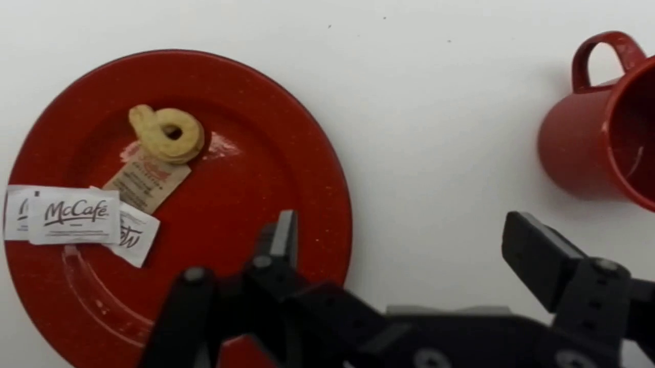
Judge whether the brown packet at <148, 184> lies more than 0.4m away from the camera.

no

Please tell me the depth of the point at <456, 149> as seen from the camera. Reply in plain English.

Close to 0.288m.

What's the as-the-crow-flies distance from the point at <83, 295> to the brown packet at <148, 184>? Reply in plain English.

About 0.100m, straight-line.

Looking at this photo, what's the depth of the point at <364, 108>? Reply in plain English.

0.290m from the camera.

